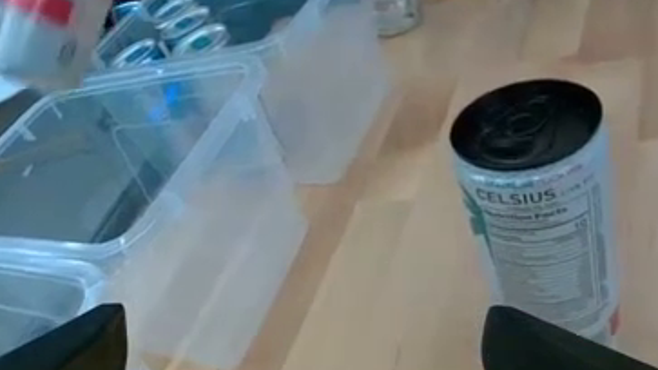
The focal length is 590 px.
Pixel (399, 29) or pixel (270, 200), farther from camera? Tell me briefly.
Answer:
Looks like pixel (399, 29).
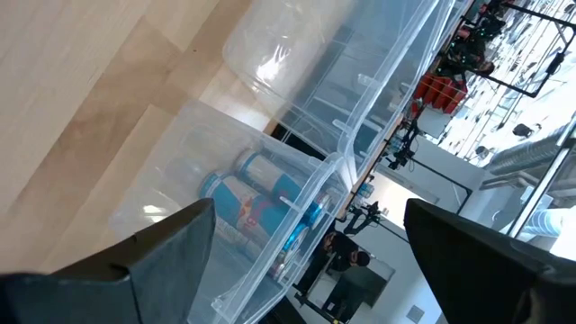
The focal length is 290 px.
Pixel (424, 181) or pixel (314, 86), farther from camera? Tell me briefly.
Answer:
Looks like pixel (424, 181).
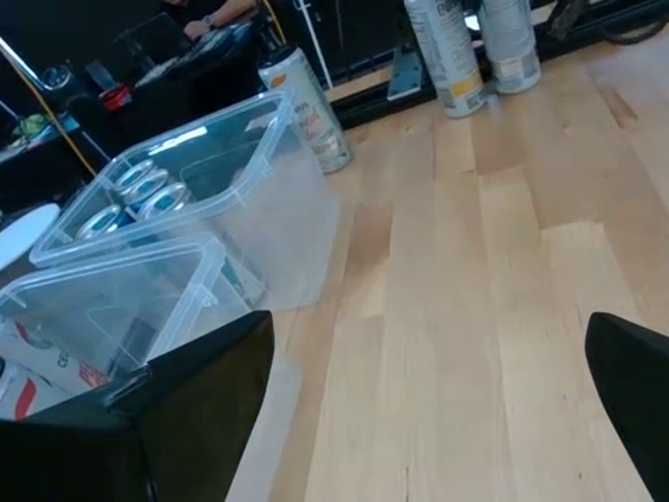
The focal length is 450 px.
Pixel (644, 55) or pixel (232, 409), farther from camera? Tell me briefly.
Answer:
Looks like pixel (644, 55).
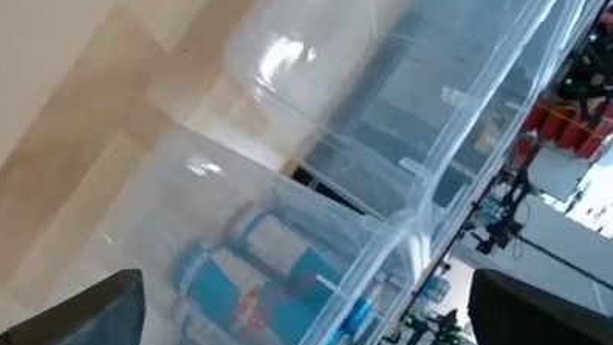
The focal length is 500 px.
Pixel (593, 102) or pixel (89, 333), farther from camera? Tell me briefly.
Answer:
Looks like pixel (593, 102).
